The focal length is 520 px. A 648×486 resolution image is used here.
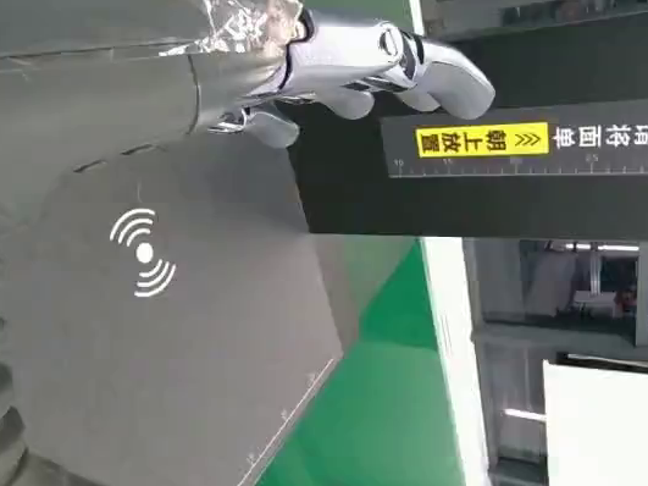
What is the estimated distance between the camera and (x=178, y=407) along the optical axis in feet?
1.15

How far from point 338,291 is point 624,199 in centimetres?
29.0

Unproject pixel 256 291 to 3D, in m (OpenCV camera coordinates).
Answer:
(-0.053, 0.039, 0.423)

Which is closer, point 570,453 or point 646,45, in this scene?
point 646,45

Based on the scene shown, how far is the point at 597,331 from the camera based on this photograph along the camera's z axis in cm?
276.7

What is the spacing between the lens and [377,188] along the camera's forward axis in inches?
16.57

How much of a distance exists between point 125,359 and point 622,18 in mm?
348

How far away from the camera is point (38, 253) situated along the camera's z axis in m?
0.26

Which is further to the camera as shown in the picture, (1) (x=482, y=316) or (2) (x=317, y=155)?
(1) (x=482, y=316)

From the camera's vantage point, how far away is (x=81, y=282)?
0.936ft

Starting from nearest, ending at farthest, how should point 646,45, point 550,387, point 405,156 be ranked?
point 646,45 < point 405,156 < point 550,387

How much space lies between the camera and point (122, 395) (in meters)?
0.31

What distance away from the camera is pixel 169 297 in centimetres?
34.2

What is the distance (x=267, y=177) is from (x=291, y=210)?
0.04 m

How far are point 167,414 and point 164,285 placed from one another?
3.29 inches

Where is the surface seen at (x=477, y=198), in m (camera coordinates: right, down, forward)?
(0.115, -0.033, 0.382)

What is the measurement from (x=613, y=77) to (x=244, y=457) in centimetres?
37.2

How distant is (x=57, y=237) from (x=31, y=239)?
0.046 ft

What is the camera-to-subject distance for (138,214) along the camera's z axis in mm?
319

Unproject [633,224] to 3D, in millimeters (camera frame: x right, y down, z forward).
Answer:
(208, -13, 335)

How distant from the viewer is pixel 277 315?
1.471 ft

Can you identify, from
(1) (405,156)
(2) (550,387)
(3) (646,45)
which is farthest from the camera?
(2) (550,387)

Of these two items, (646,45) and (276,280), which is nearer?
(646,45)
